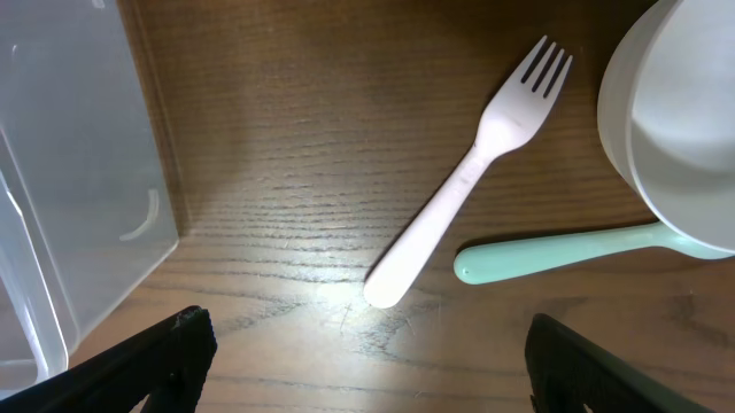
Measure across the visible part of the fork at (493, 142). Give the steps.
True size ≈ 16.0 cm
Endpoints: (372, 304), (563, 50)
Size in the image = √((563 - 372)² + (304 - 50)²) = 318 px
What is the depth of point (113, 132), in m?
0.193
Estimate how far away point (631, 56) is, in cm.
14.1
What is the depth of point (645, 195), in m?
0.142
